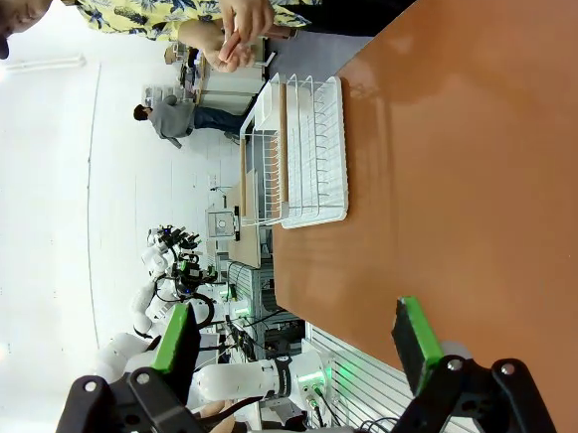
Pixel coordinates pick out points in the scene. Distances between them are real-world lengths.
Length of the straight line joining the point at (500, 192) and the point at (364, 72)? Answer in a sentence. In the real scene, the point at (500, 192) and the point at (364, 72) are separated by 0.40m, point to point.
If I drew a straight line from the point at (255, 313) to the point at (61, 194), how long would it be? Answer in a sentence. The point at (255, 313) and the point at (61, 194) are 4.21m apart.
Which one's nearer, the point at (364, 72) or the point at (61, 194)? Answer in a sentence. Of the point at (61, 194) and the point at (364, 72), the one nearer the lens is the point at (364, 72).
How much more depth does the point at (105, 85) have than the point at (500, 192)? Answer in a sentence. The camera's distance to the point at (105, 85) is greater than its distance to the point at (500, 192) by 4.56m.
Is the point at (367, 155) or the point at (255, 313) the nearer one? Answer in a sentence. In the depth comparison of the point at (367, 155) and the point at (255, 313), the closer one is the point at (367, 155).
